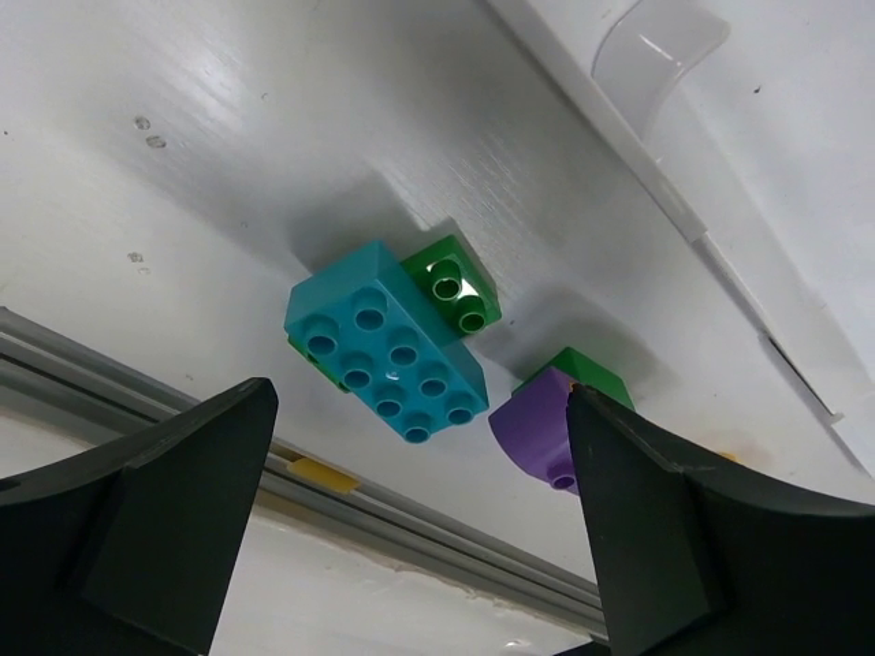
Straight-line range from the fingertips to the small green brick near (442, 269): 37 mm.
